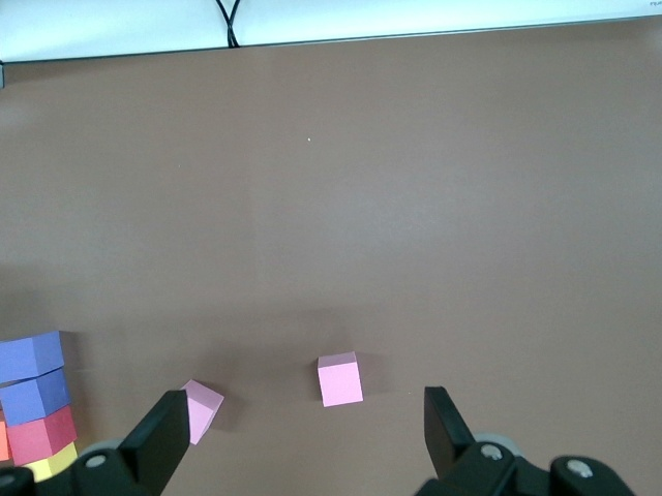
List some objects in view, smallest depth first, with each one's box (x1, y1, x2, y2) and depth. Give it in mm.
pink cube: [318, 352, 363, 407]; 602 mm
blue cube: [0, 331, 64, 384]; 607 mm
blue cube: [0, 368, 70, 427]; 610 mm
pink cube: [7, 406, 77, 465]; 610 mm

